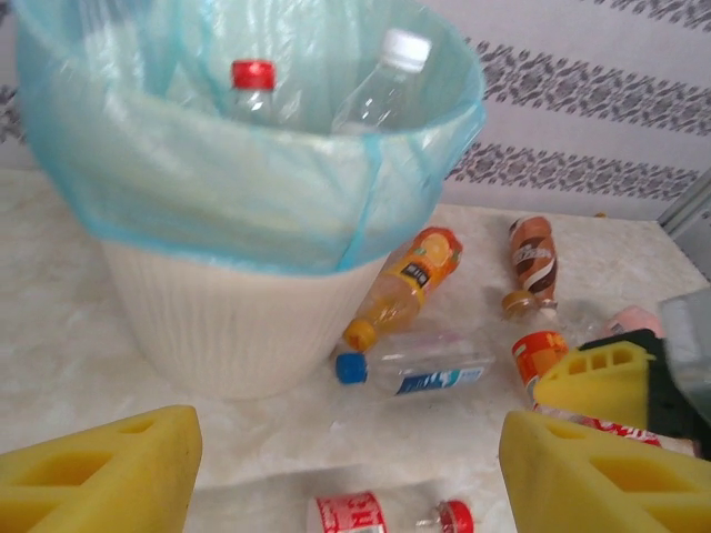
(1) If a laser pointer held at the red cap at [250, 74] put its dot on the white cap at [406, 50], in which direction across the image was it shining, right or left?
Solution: Right.
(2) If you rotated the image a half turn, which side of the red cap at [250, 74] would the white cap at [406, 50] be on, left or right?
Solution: Left.
